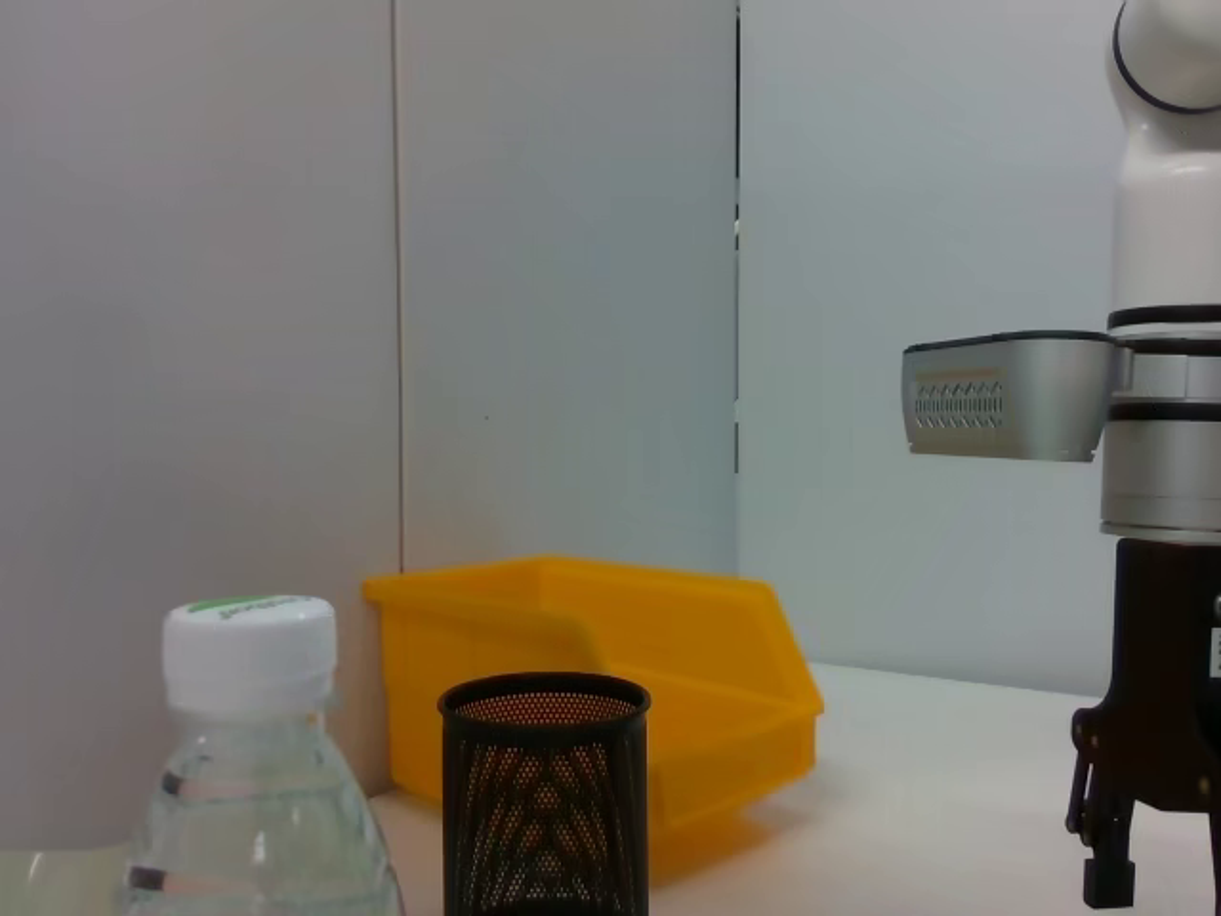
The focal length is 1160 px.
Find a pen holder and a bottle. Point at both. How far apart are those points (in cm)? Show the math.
Pen holder: at (544, 791), depth ≈ 42.0 cm
Bottle: at (250, 783), depth ≈ 21.9 cm
Difference across the image ≈ 7.4 cm
Depth difference = 42.0 − 21.9 = 20.1 cm
Distance = √(difference across the image² + depth difference²) = √(7.4² + 20.1²) = 21.4 cm
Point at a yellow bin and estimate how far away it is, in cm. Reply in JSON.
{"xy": [630, 649], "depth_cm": 68.3}
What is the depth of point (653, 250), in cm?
89.3
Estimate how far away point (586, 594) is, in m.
0.707
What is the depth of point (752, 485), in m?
1.008
